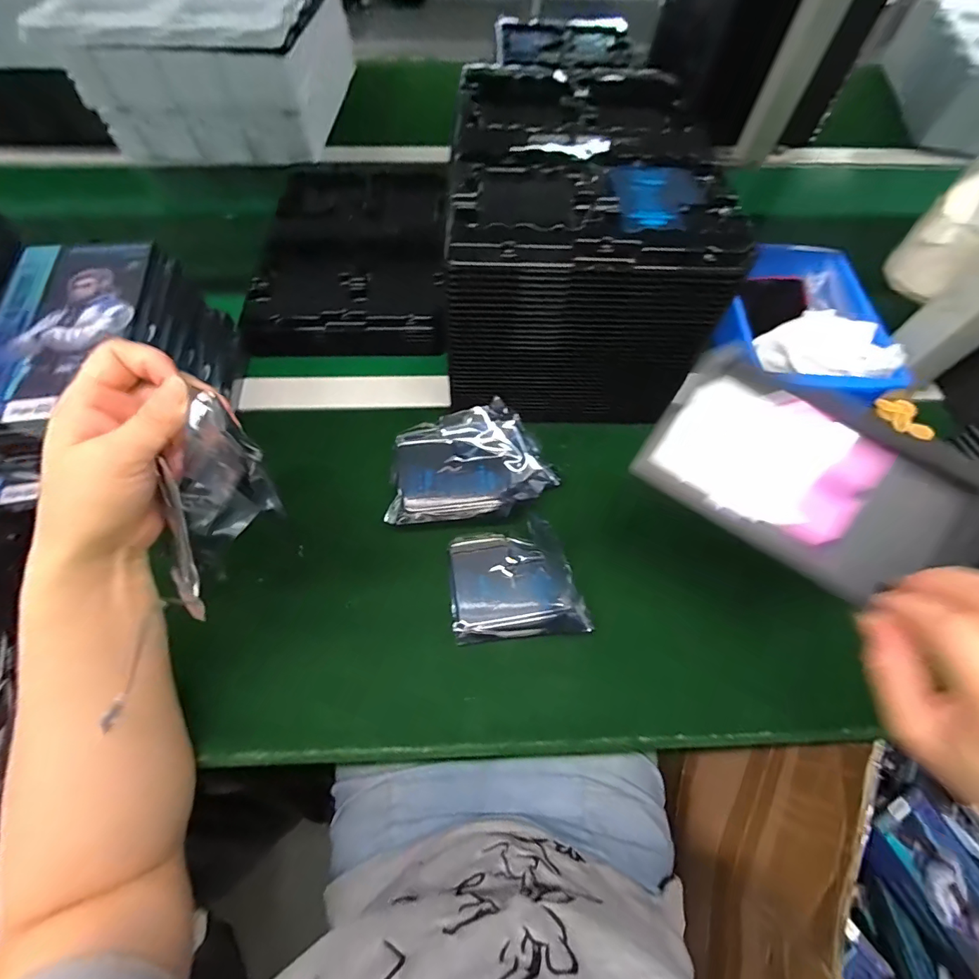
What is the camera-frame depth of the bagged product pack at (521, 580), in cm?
35.8
